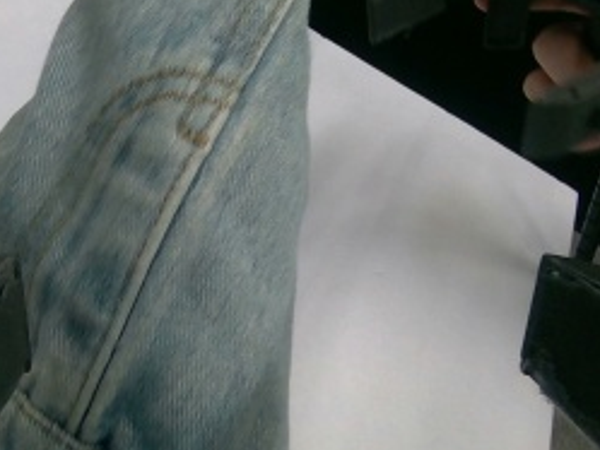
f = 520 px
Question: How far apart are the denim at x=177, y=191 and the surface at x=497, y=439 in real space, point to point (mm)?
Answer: roughly 251 millimeters

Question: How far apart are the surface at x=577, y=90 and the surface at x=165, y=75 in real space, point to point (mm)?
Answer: roughly 144 millimeters

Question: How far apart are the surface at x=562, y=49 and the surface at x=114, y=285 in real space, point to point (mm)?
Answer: roughly 233 millimeters

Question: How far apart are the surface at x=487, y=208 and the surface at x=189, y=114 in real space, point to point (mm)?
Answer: roughly 339 millimeters

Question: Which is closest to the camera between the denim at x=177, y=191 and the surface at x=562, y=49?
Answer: the denim at x=177, y=191

